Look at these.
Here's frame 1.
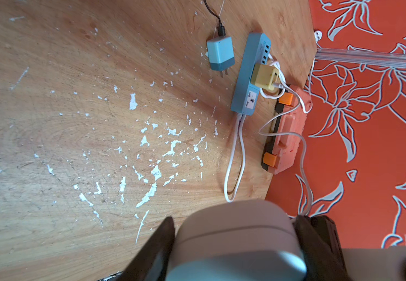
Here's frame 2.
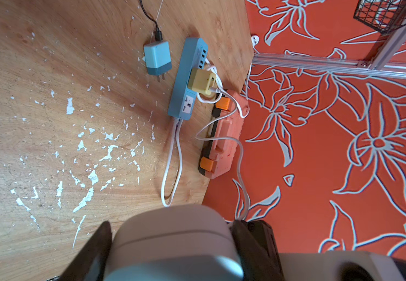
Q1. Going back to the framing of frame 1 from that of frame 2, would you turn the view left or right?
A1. Left.

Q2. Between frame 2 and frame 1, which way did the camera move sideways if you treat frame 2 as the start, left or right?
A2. Left.

